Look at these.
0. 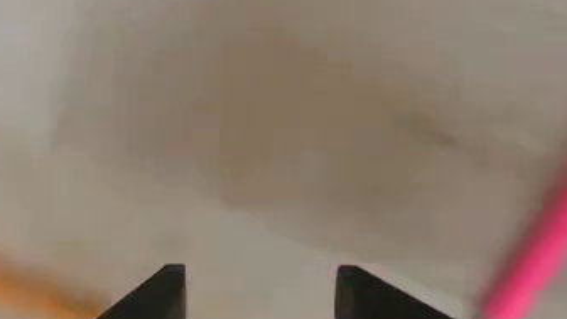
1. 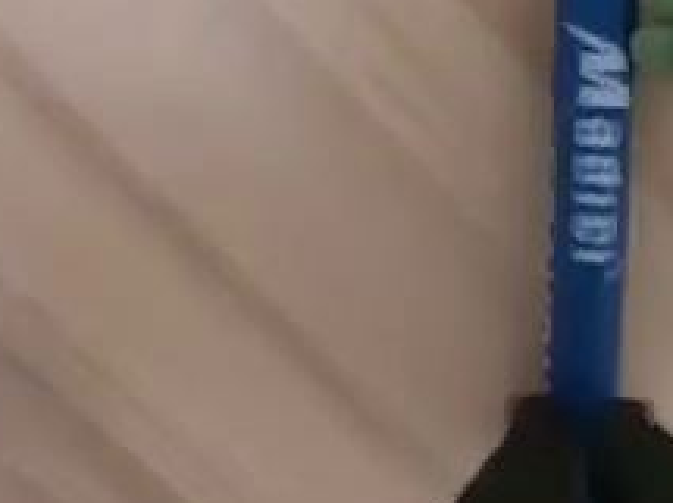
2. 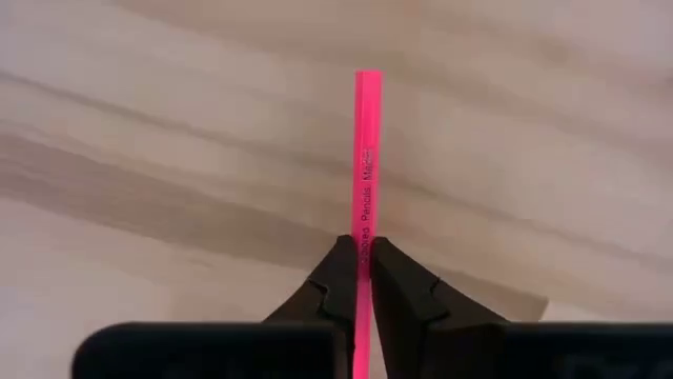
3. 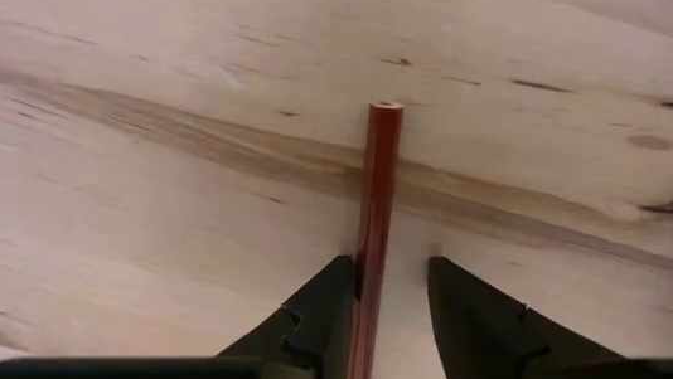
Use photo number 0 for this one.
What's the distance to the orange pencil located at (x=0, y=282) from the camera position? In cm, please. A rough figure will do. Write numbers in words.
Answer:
Fourteen centimetres
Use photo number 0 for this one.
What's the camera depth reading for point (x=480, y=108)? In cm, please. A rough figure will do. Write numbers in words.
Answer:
Twelve centimetres
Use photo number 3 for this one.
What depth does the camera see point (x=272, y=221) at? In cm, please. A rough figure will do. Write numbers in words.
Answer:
Nine centimetres
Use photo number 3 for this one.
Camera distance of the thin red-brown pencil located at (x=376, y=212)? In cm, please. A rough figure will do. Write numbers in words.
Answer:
Nine centimetres
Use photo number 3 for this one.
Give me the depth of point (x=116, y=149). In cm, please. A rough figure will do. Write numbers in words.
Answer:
Nine centimetres
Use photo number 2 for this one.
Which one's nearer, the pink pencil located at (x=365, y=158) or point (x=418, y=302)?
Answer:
Point (x=418, y=302)
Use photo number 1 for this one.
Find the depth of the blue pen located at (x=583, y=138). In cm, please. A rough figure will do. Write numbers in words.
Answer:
Nine centimetres
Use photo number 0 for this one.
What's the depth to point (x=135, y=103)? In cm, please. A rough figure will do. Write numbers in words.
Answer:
Twelve centimetres
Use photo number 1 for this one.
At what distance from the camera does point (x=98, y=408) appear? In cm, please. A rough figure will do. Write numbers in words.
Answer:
Eleven centimetres
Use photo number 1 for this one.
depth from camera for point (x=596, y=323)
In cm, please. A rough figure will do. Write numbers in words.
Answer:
Nine centimetres
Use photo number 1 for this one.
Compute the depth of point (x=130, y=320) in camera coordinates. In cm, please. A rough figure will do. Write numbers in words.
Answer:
Eleven centimetres
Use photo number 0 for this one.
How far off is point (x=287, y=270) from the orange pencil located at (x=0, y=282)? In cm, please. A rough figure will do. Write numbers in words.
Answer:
Eight centimetres
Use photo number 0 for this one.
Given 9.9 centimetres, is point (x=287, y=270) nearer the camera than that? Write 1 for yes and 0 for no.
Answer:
0
